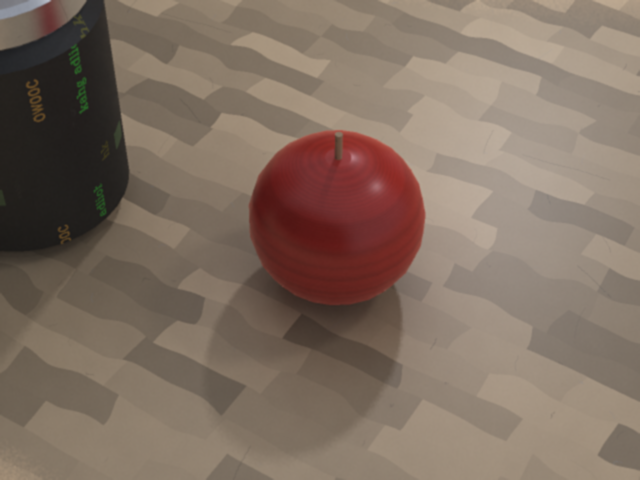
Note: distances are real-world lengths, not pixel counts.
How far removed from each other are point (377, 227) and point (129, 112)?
0.500 feet

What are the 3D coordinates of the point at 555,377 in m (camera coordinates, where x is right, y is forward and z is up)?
(0.079, 0.400, -0.046)

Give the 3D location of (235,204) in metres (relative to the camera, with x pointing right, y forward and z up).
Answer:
(-0.032, 0.454, 0.014)

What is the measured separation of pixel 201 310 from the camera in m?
0.418

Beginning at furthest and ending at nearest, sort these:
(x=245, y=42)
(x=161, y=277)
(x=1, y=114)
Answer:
(x=245, y=42)
(x=161, y=277)
(x=1, y=114)

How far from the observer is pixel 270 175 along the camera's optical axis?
1.300ft

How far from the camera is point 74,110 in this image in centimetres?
39.7

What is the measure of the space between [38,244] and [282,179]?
99mm

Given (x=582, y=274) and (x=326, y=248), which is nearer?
(x=326, y=248)

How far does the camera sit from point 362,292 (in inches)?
15.63

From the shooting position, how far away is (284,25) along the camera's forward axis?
0.532 m

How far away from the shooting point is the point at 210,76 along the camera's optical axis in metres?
0.507

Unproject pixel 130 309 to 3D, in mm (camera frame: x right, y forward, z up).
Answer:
(-67, 418, -24)

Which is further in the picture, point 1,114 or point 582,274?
point 582,274

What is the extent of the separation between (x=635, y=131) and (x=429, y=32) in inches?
4.07

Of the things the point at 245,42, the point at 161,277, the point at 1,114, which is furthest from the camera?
the point at 245,42

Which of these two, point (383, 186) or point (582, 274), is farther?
point (582, 274)

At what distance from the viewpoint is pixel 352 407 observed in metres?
0.390

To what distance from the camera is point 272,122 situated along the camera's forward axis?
0.487 metres

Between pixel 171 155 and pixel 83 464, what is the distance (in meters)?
0.144

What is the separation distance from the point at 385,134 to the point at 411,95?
27mm

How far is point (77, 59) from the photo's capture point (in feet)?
1.267

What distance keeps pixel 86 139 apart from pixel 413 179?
0.113 meters
